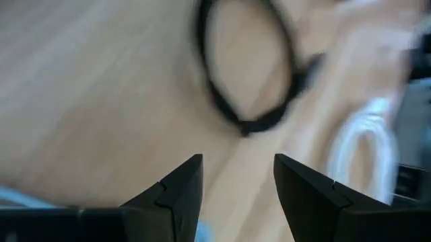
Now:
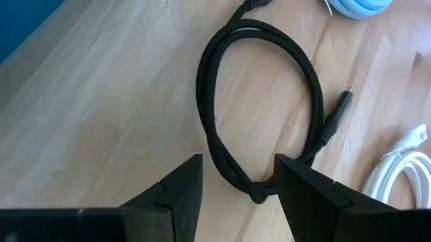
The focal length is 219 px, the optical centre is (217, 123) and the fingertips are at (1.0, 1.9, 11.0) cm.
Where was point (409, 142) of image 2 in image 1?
[372, 108]
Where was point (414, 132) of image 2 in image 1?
[376, 103]
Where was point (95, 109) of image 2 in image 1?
out of view
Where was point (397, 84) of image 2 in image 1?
[366, 62]
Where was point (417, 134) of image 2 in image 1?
[378, 104]
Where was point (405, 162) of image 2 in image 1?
[368, 124]
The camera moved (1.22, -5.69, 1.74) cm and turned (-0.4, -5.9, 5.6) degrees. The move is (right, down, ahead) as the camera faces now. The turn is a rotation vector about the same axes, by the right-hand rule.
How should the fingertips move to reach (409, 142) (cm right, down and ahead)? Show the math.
In image 1: (372, 108)
Lens distortion: small
Without the rotation = (372, 108) rotated by (0.4, 5.9, -5.6) degrees = (406, 88)
Shift in y = 88 - 142 = -54 px
Pixels from centre = 88 - 123 = -35 px
Depth = (focal length * move down - pixels from centre * move ahead) / shift = (219 * (-5.69) - (-35) * 1.74) / (-54) = (-1246.11 - (-60.9)) / (-54) = -1185.21 / (-54) = 21.9 cm
Right of the camera ≈ 19.5 cm
Down from the camera ≈ 1.9 cm
From the fingertips = (right, down, depth) - fingertips = (19.5, 1.9, 21.9) - (1.0, 1.9, 11.0) = (18.5, 0.0, 10.9) cm
Between the fingers? no
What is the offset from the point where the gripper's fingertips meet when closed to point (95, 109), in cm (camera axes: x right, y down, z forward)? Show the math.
In image 1: out of view, so can't triangulate
Estimated depth ≈ 10.8 cm
Right of the camera = (x - centre x) * depth / focal length = (95 - 217) * 10.8 / 219 = -6.0 cm
Down from the camera = (y - centre y) * depth / focal length = (109 - 123) * 10.8 / 219 = -0.7 cm
From the fingertips = (right, down, depth) - fingertips = (-6.0, -0.7, 10.8) - (1.0, 1.9, 11.0) = (-7.0, -2.6, -0.2) cm
Between the fingers? no
